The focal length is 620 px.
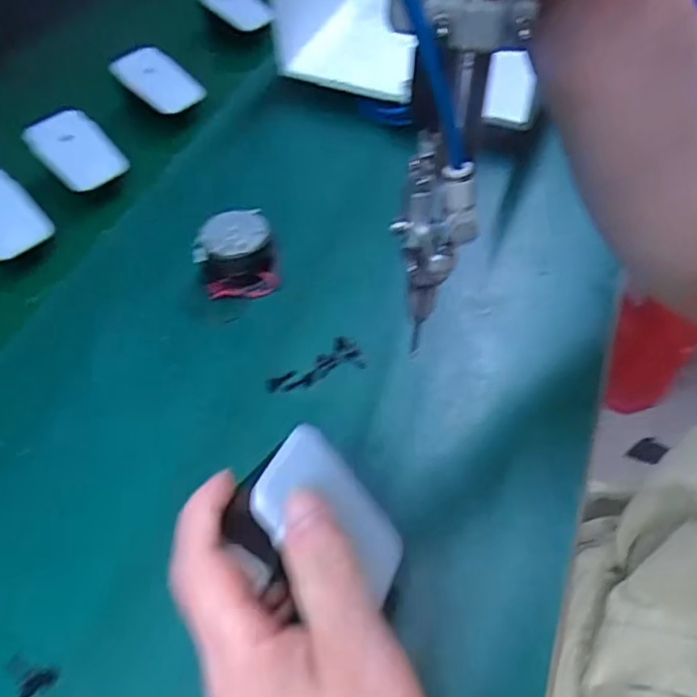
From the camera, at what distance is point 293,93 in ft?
1.795

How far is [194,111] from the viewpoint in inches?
21.18

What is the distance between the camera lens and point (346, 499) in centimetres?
23.4

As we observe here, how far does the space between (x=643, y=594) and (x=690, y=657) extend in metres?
0.032

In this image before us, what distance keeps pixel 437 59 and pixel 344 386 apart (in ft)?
0.705

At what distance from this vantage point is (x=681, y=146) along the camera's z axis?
10.31 inches

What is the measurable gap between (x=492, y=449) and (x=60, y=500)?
0.769 feet

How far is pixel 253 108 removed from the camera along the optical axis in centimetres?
55.4

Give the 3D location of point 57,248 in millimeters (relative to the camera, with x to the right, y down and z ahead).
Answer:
(-212, -73, 453)

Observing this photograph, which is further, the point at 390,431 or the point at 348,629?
the point at 390,431

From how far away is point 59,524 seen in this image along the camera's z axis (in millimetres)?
319

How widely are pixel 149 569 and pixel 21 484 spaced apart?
0.291ft

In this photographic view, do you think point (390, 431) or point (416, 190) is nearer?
point (416, 190)

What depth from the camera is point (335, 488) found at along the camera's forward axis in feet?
0.760

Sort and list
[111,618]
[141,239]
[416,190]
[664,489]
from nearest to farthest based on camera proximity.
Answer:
[416,190]
[664,489]
[111,618]
[141,239]

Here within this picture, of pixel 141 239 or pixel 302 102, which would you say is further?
pixel 302 102

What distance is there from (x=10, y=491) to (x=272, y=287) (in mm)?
193

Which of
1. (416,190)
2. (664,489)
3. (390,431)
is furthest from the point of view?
(390,431)

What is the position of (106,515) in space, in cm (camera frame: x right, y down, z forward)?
(-12.5, 8.6, 32.1)

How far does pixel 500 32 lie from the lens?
17.6 centimetres

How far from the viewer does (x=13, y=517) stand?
0.322 metres

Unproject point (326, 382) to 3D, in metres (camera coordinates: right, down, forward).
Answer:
(-0.013, 0.020, 0.367)

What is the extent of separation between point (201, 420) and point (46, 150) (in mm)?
264
